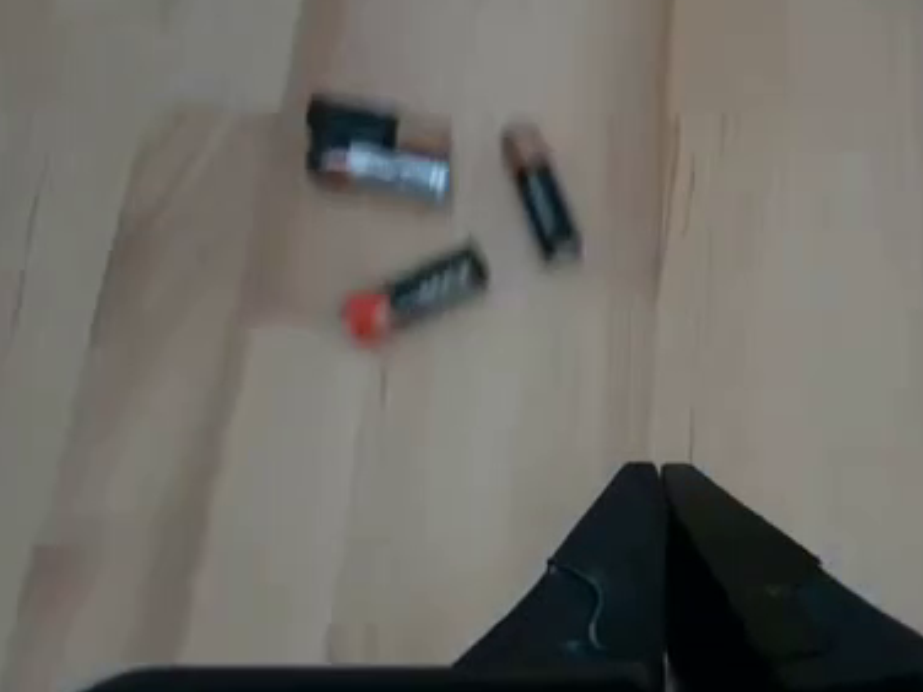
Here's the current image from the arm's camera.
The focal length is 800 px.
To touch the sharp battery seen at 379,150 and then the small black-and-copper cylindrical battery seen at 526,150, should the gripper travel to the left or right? right
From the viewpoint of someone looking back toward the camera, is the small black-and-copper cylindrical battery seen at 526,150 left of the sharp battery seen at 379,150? yes
